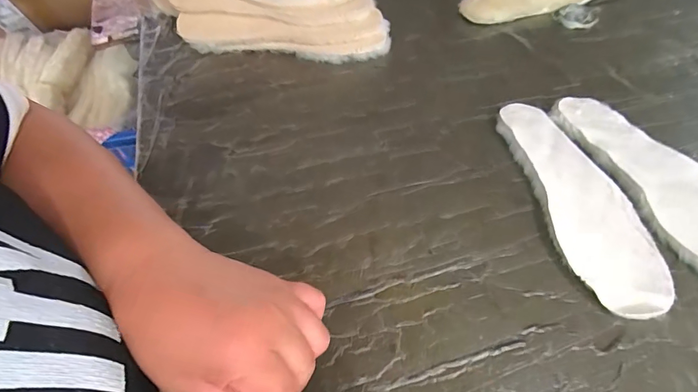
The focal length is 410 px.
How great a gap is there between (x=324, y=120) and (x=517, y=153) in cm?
23.1

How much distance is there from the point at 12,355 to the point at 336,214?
0.27m

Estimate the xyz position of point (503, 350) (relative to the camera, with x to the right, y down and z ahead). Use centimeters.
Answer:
(12.5, 12.5, 32.0)

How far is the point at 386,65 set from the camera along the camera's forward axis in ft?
1.86

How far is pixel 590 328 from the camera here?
32.7 centimetres

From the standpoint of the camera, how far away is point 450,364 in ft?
1.04

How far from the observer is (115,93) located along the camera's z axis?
897mm

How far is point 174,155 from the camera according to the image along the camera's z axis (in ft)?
1.55

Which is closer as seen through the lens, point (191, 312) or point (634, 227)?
point (191, 312)

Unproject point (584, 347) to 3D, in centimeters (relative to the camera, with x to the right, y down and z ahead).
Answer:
(19.2, 12.4, 31.7)

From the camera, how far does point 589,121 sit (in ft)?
1.50

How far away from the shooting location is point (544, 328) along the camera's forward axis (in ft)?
1.08

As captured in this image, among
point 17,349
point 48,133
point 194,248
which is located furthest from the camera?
point 48,133

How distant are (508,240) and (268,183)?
0.25m

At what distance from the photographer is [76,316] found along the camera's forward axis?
0.21 metres

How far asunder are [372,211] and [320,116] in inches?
6.26

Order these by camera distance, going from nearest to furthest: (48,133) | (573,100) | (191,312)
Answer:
(191,312) < (48,133) < (573,100)

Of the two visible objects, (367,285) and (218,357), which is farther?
(367,285)

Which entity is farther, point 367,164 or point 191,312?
point 367,164

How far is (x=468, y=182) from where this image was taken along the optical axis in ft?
1.41

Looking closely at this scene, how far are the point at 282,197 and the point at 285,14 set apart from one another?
0.28 m

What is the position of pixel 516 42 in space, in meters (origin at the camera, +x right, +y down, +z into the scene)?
(0.255, -0.234, 0.594)

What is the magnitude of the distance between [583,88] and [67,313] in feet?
1.93
